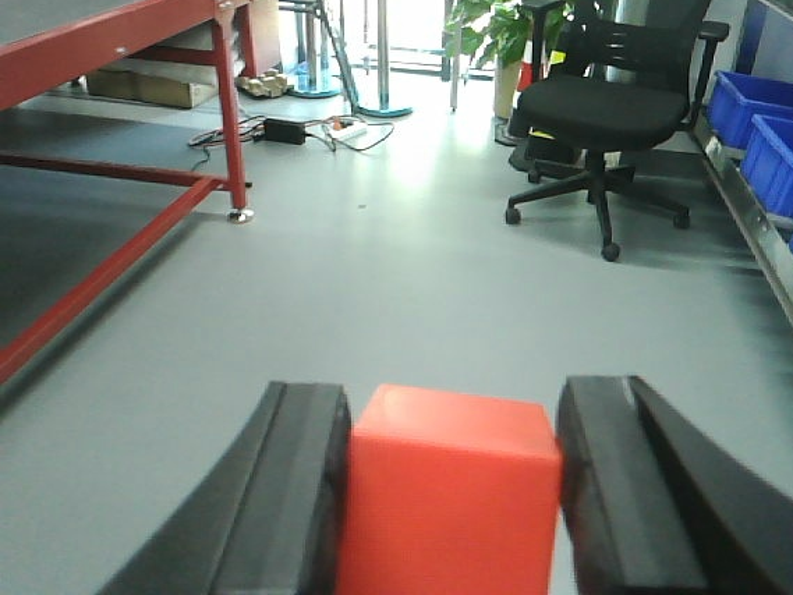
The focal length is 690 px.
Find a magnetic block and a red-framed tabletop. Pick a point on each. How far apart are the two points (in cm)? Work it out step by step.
Magnetic block: pixel (449, 503), depth ~ 9.3 cm
Red-framed tabletop: pixel (127, 10), depth ~ 153.2 cm
Gap across the image ~ 87.9 cm
Depth gap = 153.2 - 9.3 = 143.9 cm
Total distance = sqrt(gap across the image**2 + depth gap**2) = sqrt(87.9**2 + 143.9**2) = 168.6 cm
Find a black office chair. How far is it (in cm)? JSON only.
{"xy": [613, 109], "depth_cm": 208.4}
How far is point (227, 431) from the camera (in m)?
1.460
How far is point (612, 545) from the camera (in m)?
0.076
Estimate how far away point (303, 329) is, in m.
1.781
